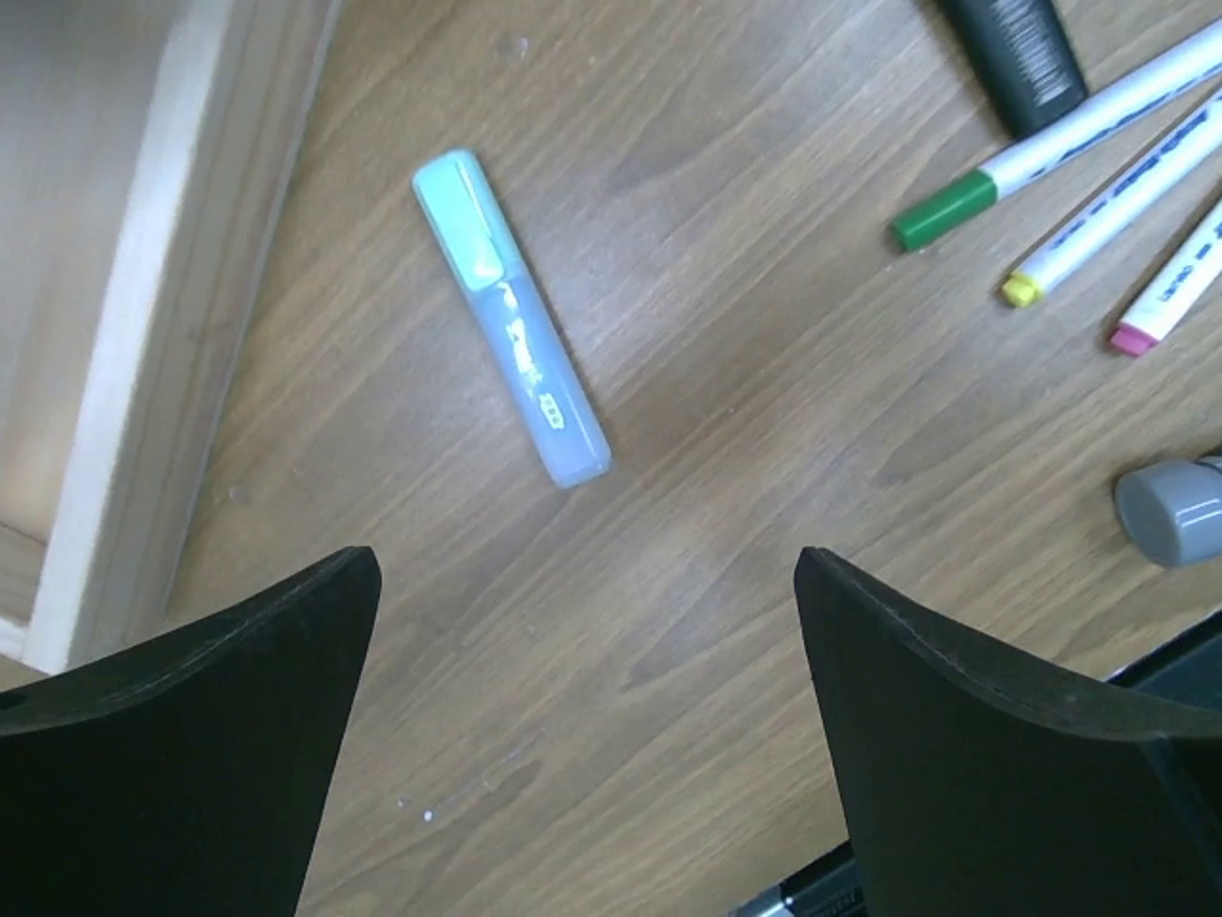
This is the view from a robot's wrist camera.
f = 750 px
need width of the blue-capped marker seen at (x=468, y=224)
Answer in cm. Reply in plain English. The breadth of the blue-capped marker seen at (x=468, y=224) is about 2.2 cm.
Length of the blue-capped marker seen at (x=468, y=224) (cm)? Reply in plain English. From one end to the other, the blue-capped marker seen at (x=468, y=224) is roughly 11.7 cm.
